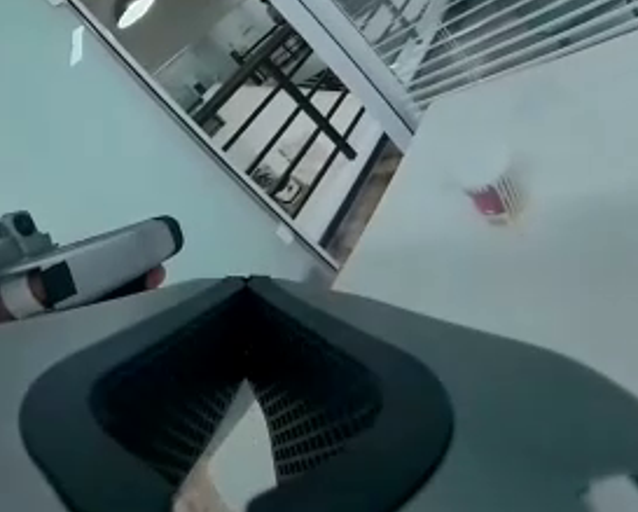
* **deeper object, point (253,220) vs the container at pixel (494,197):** Point (253,220)
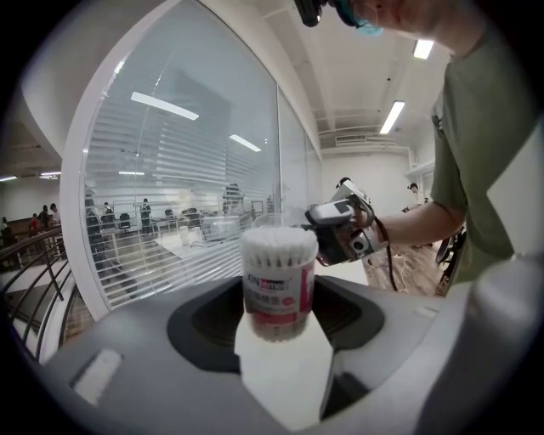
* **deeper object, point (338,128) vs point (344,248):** Point (338,128)
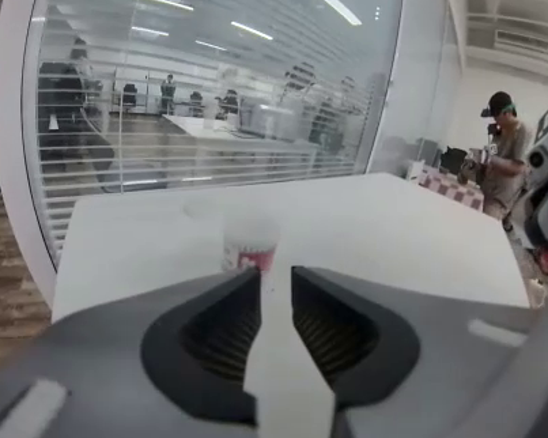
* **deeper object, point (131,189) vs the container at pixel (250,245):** Point (131,189)
